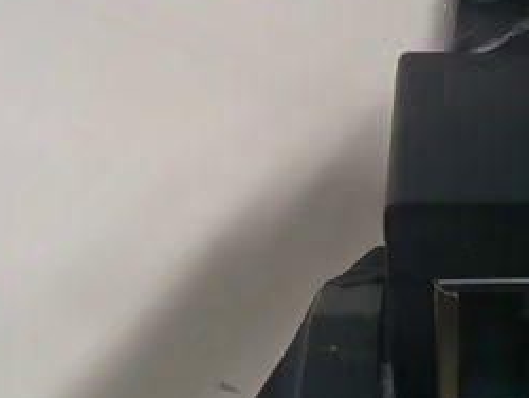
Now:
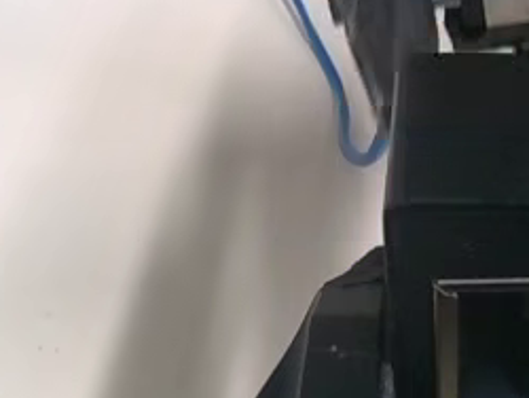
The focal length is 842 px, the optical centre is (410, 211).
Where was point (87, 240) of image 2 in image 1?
[288, 253]
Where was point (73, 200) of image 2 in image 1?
[286, 216]
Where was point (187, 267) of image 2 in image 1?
hidden
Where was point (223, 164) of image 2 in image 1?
hidden
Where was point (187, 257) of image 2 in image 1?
hidden
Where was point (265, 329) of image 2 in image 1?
hidden
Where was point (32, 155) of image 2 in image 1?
[265, 168]
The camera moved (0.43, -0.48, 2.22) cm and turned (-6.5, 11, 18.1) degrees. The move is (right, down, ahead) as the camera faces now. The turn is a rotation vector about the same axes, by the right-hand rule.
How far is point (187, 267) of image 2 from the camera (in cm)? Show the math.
Match in image 1: hidden, so can't triangulate
Depth ≈ 26.0 cm
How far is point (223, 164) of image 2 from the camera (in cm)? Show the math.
Match in image 1: hidden, so can't triangulate
Depth ≈ 31.6 cm
